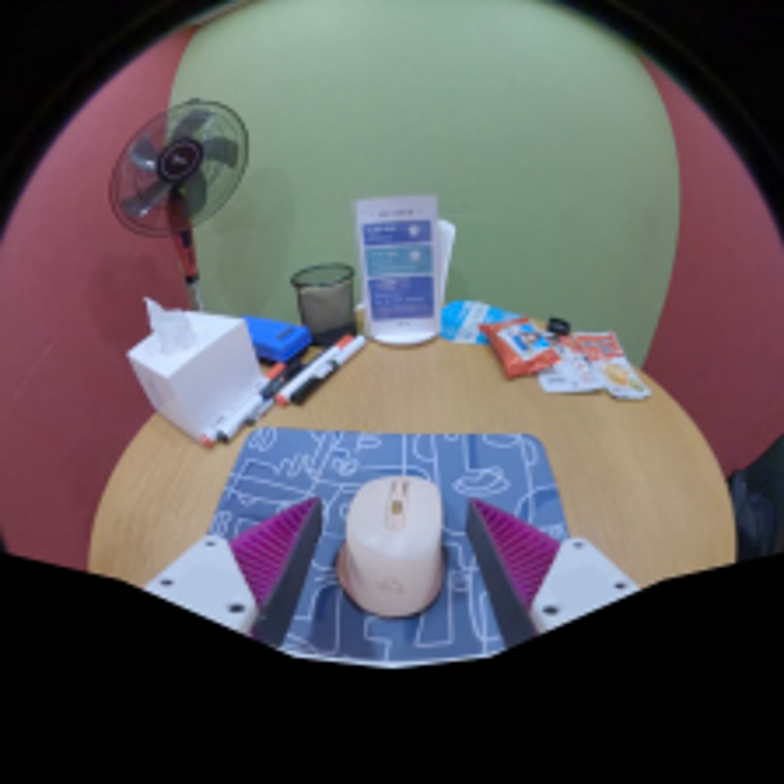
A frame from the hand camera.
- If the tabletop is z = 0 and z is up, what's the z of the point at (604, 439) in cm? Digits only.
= 0.0
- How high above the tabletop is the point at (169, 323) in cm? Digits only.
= 12.5
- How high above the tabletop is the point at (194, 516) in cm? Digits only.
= 0.0
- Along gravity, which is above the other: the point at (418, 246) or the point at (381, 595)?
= point at (418, 246)
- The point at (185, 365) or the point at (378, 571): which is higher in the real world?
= point at (185, 365)
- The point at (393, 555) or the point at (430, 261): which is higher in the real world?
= point at (430, 261)
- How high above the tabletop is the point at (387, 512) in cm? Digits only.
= 4.9
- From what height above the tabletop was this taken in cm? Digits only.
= 22.8
